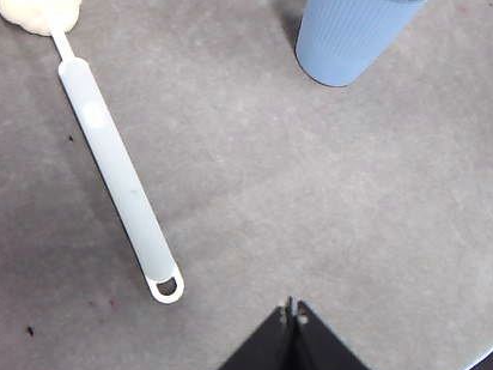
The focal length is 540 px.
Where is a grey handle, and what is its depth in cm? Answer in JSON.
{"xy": [131, 200], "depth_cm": 32.5}
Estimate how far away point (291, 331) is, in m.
0.114
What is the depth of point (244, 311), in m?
0.330
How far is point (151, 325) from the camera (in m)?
0.311
